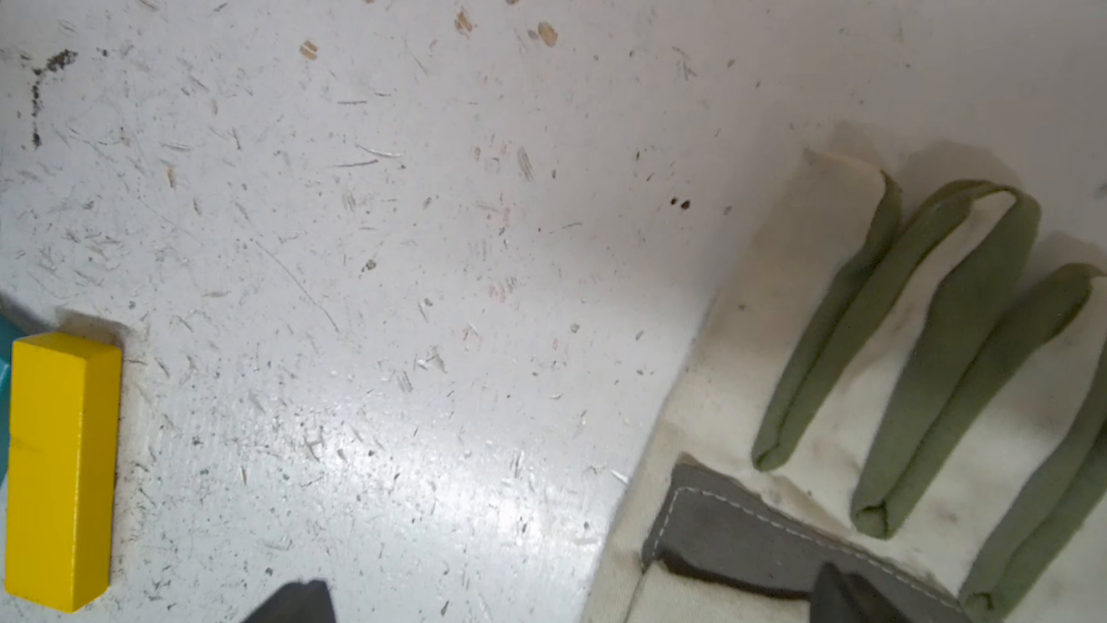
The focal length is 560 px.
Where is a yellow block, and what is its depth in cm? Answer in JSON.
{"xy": [66, 368], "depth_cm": 18.8}
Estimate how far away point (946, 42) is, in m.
0.152
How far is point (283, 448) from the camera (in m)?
0.192
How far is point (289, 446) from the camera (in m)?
0.192
